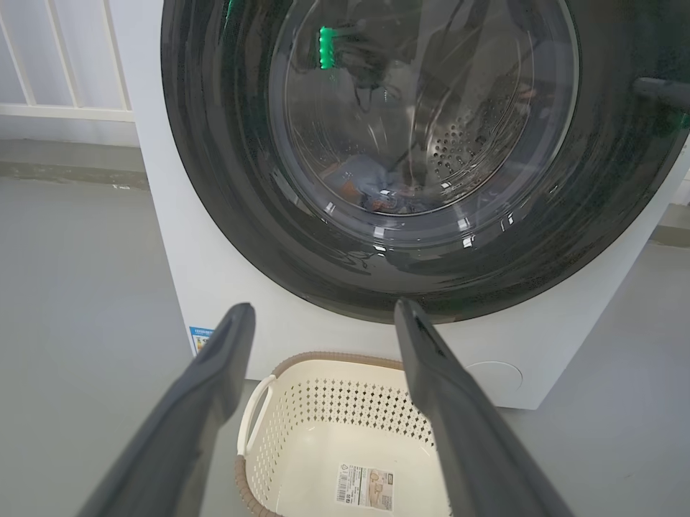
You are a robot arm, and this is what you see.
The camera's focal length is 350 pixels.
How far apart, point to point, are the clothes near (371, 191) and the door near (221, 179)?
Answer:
0.163 m
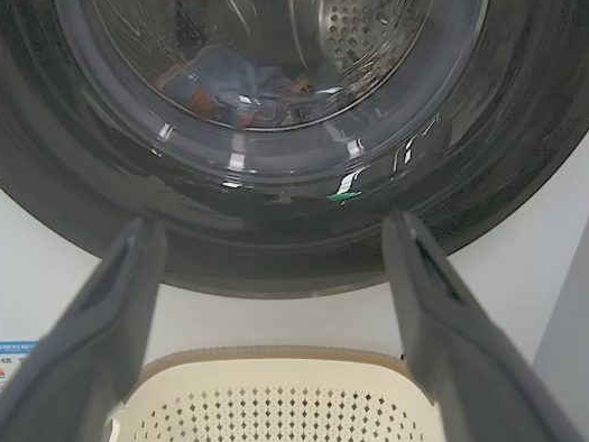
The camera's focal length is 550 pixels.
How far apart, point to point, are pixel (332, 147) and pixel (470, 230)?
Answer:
0.122 m
